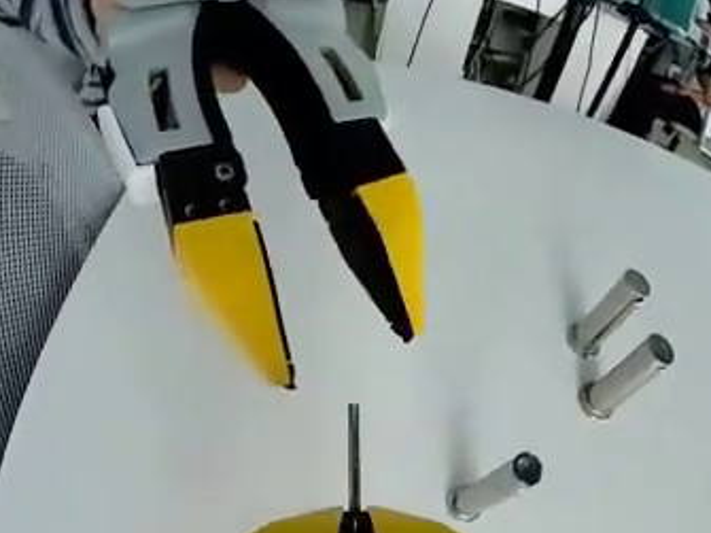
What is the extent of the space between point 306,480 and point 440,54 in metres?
1.966

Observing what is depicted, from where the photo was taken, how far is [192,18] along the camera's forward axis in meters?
0.124

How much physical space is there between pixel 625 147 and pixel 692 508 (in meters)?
0.447

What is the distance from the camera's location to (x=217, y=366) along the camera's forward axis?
218 mm

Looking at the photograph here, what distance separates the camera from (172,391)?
20.4 centimetres

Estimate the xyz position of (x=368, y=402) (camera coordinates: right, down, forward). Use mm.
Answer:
(7, 68, 218)

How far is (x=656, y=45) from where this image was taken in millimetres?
1976

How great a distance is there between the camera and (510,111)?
0.474 m

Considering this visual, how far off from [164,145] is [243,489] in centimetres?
14.8

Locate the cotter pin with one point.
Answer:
[353,461]

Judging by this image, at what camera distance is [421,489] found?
191 mm

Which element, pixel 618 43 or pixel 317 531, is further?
pixel 618 43

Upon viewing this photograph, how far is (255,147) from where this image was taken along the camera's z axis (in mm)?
346

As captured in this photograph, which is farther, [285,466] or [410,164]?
[410,164]

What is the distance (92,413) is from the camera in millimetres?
187

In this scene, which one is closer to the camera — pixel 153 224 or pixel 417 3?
pixel 153 224

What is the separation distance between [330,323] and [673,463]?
0.241 m

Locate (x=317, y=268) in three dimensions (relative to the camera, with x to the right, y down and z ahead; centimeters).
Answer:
(-2.3, 0.1, 27.1)
